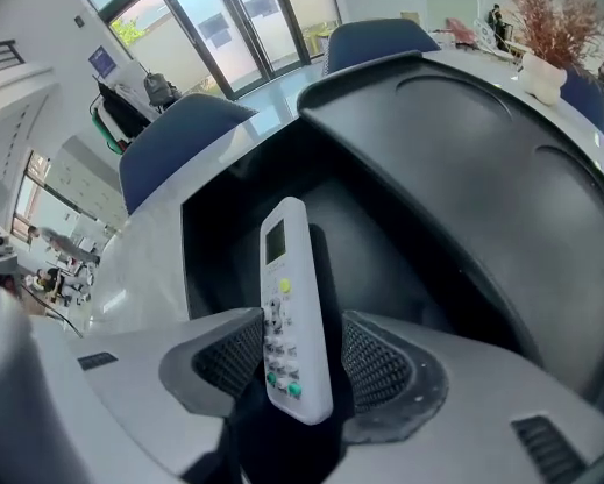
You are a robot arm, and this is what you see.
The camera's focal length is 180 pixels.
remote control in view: Yes
